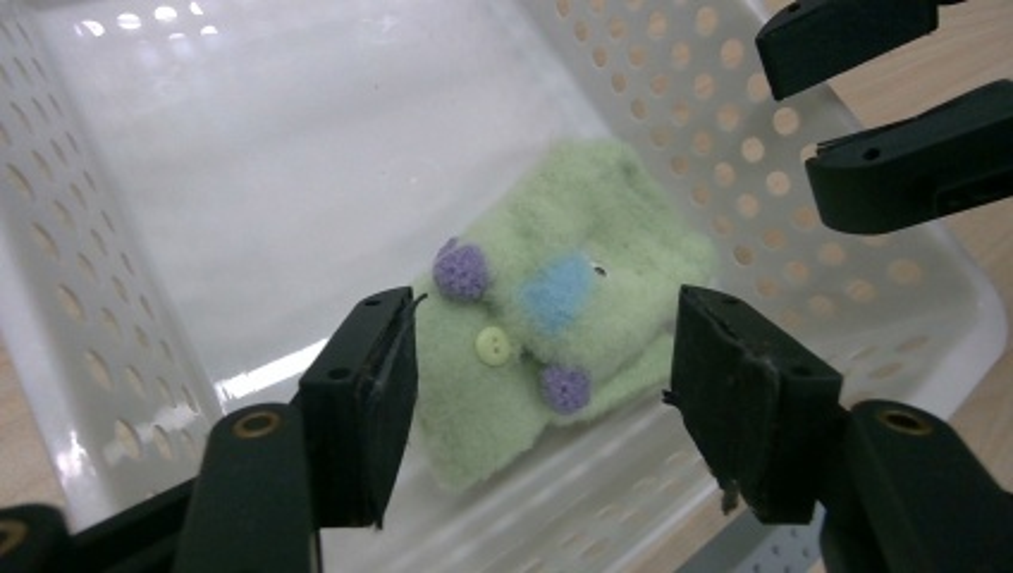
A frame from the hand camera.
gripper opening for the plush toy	7.4 cm
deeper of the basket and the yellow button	The basket
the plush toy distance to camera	15.0 cm
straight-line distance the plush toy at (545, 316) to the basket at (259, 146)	13.2 cm
